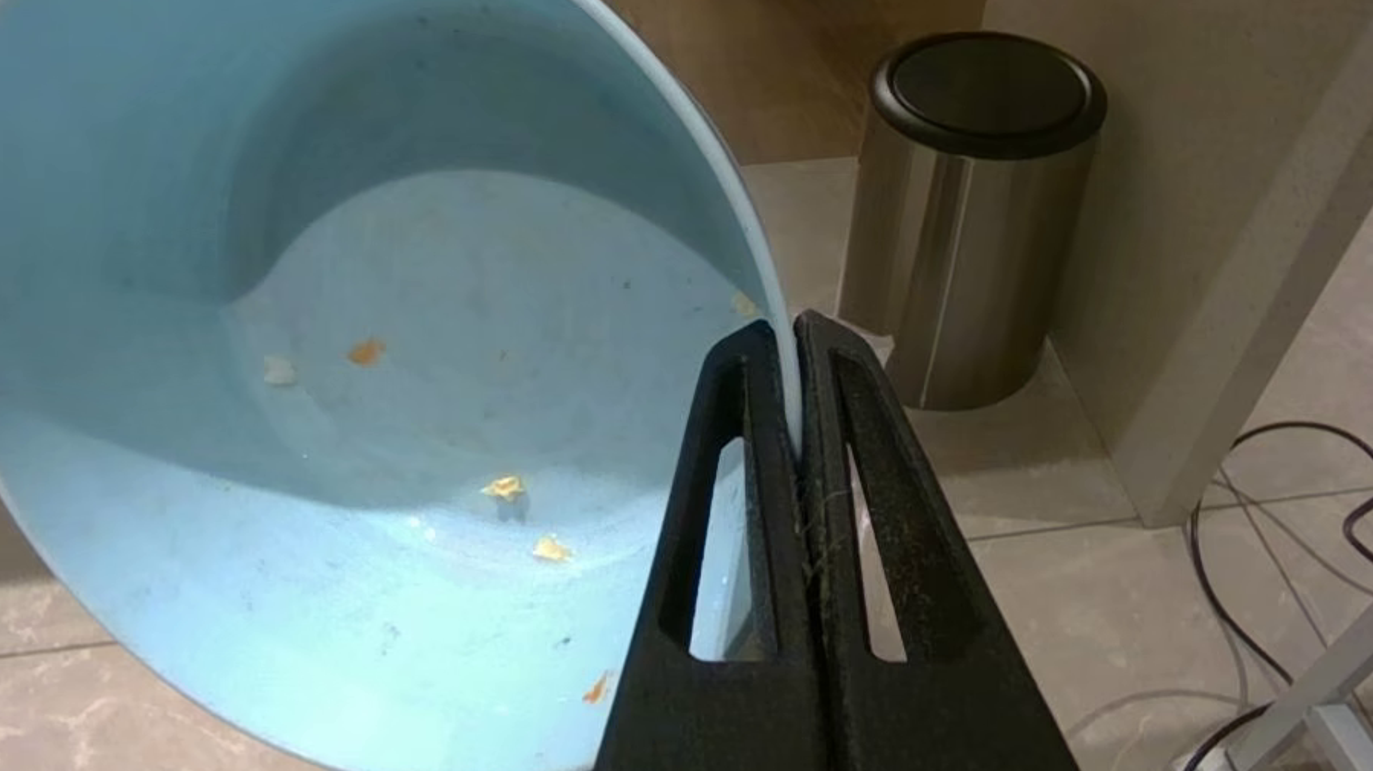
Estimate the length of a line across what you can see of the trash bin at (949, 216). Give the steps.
True size ≈ 19.5 cm
Edge pixels: (856, 191), (1065, 248)
Apparent size = √((1065 − 856)² + (248 − 191)²) = 217 px
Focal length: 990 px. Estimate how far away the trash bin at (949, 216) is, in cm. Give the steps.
Distance from the camera = focal length × true size / apparent size = 990 × 19.5 / 217 = 89.0 cm
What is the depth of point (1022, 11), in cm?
104.6
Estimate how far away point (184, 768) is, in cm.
78.3
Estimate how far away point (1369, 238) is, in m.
1.179
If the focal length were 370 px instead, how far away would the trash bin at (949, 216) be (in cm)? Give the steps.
Distance from the camera = focal length × true size / apparent size = 370 × 19.5 / 217 = 33.2 cm
